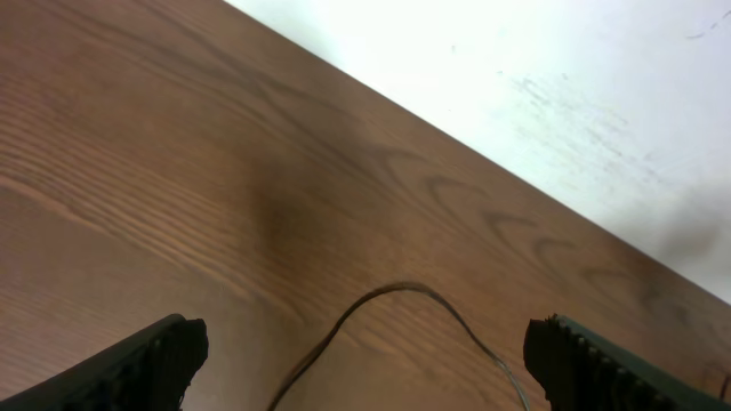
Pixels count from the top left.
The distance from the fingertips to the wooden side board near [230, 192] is 38.0 centimetres.
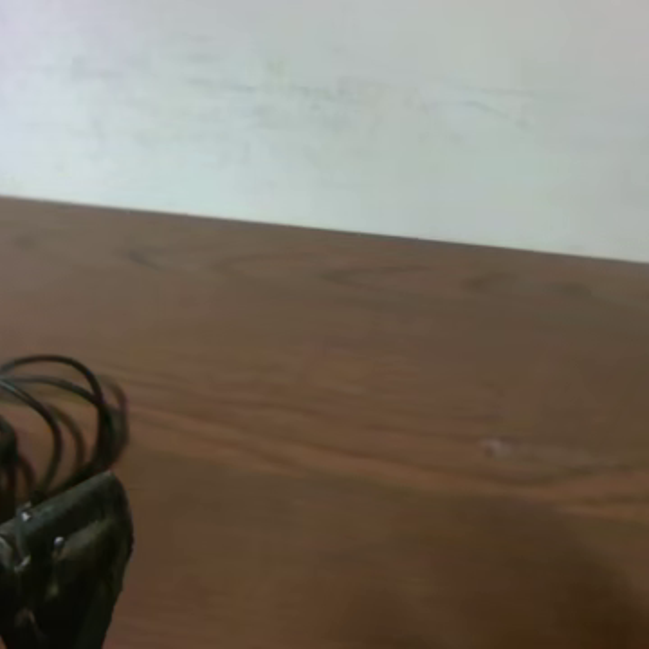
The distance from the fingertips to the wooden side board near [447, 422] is 28.2 centimetres.
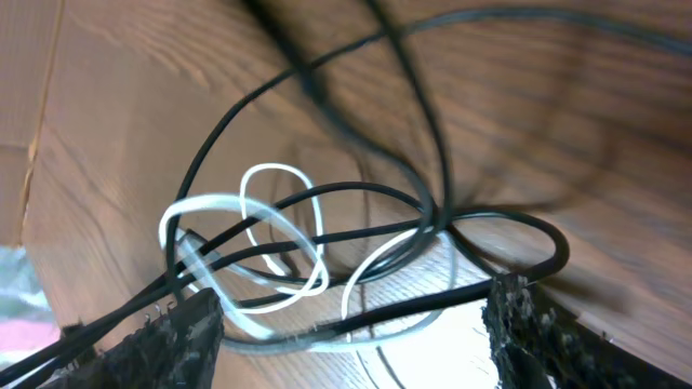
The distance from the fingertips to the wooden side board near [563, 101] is 14.1 centimetres.
